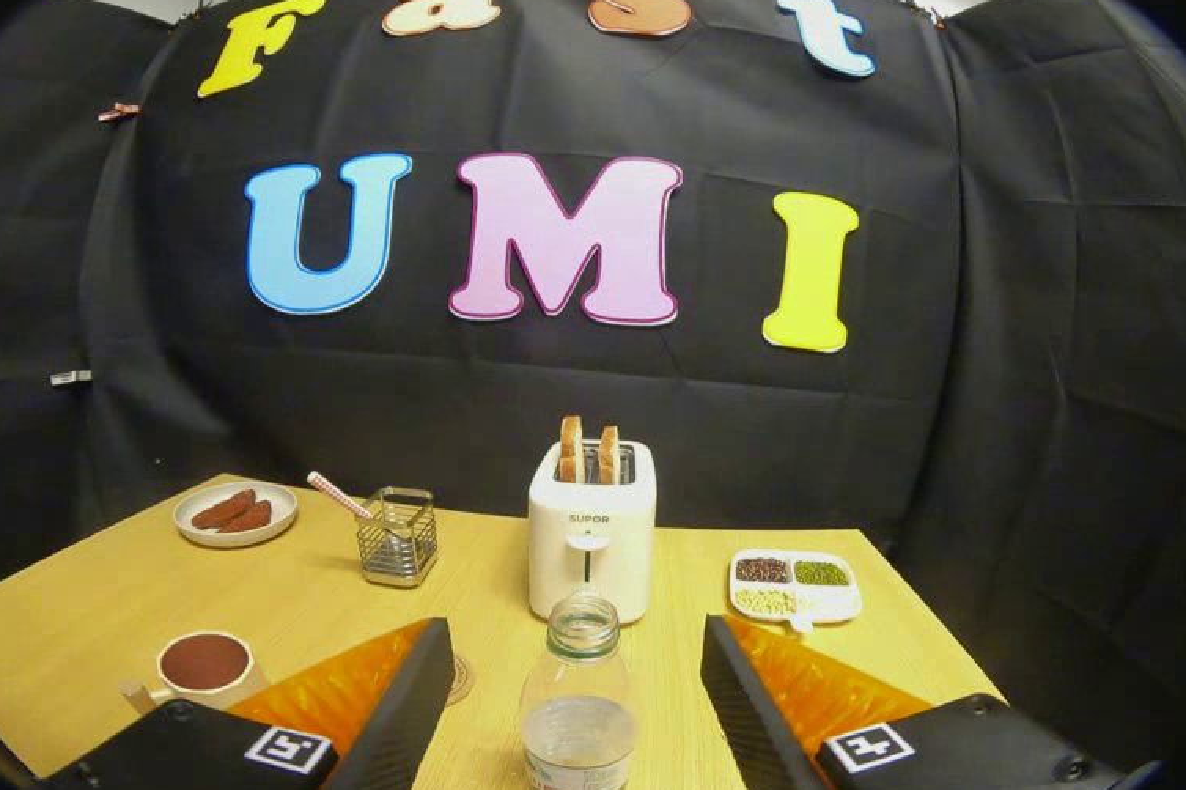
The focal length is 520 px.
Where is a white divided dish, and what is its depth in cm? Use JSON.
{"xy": [818, 601], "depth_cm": 50.0}
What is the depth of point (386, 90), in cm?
70.7
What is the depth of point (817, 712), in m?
0.08
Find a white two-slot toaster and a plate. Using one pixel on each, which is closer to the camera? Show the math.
White two-slot toaster: pixel (589, 518), depth ≈ 45.8 cm
Plate: pixel (225, 491), depth ≈ 70.4 cm
Compare the depths: 45.8 < 70.4
Closer to the camera: white two-slot toaster
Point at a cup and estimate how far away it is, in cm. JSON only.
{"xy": [203, 664], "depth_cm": 25.9}
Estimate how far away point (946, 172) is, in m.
0.70
